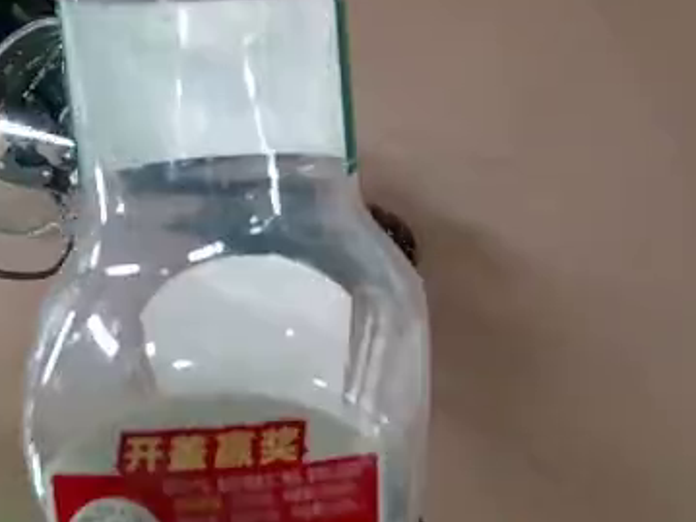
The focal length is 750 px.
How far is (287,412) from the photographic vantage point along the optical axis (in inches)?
3.64

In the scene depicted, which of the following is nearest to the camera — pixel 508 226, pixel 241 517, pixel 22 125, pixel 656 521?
pixel 241 517

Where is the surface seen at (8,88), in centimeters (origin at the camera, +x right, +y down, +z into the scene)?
(-18.2, -9.2, 38.8)

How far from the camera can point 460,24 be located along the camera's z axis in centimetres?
67.8

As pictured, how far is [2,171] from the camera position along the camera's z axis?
0.396m

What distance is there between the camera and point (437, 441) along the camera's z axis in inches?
24.17

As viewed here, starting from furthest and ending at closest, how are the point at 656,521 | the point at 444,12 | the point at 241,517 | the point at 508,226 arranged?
1. the point at 444,12
2. the point at 508,226
3. the point at 656,521
4. the point at 241,517

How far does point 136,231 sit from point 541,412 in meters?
0.525

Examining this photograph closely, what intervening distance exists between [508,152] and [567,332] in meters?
0.157

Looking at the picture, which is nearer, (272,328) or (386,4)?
(272,328)

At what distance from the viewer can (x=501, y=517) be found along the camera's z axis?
57.9 cm

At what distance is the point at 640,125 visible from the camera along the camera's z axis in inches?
22.92

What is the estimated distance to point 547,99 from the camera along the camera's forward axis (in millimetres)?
623

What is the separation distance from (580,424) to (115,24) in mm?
532

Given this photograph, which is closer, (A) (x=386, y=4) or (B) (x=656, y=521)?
(B) (x=656, y=521)

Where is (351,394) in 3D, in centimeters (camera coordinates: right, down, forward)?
(0.0, 1.7, 9.6)

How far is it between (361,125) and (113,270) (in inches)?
24.77

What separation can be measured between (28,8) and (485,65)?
1.243 ft

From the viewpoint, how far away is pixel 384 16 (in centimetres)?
72.1

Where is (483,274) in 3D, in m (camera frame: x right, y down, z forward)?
(0.110, 0.010, 0.622)

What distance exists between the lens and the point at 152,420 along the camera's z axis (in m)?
0.091

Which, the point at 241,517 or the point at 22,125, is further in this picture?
the point at 22,125
